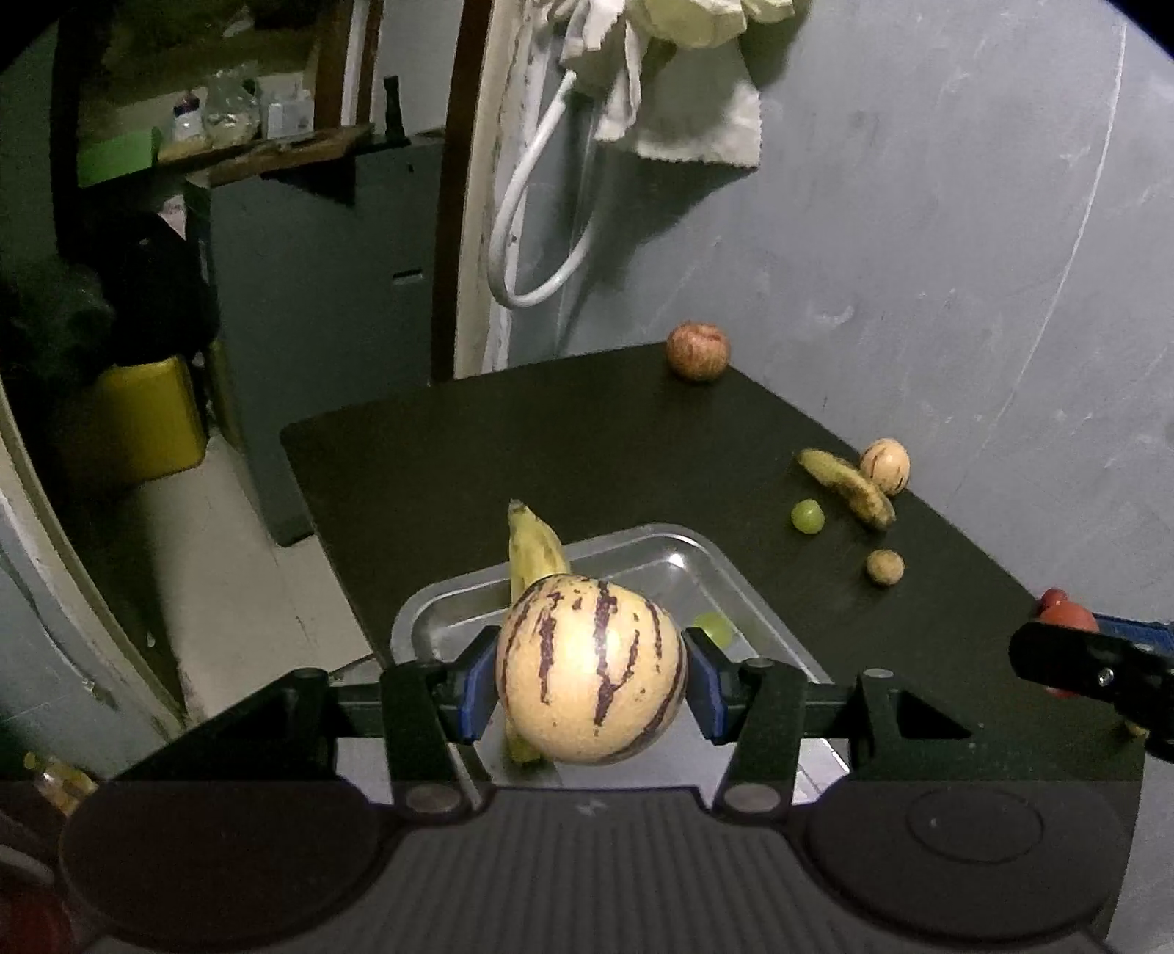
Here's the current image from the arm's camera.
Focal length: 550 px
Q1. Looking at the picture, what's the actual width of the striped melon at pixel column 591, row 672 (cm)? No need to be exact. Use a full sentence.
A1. The real-world width of the striped melon at pixel column 591, row 672 is close to 5 cm.

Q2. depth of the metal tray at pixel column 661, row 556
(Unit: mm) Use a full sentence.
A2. The metal tray at pixel column 661, row 556 appears at a camera distance of 353 mm.

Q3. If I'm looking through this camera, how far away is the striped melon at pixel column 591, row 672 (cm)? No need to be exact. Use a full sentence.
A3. Looking through the camera, the striped melon at pixel column 591, row 672 is about 12 cm away.

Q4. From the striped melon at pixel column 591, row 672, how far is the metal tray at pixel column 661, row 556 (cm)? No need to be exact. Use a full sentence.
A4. The striped melon at pixel column 591, row 672 and the metal tray at pixel column 661, row 556 are 24 cm apart.

